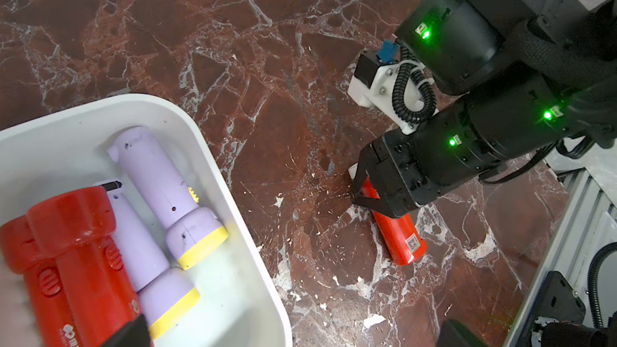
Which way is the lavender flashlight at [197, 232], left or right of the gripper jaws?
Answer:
Left.
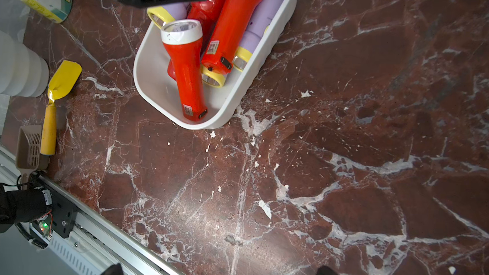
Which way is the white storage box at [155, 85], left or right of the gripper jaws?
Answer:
Left.
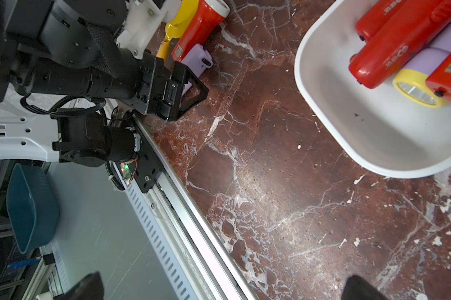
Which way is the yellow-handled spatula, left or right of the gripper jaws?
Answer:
Left.
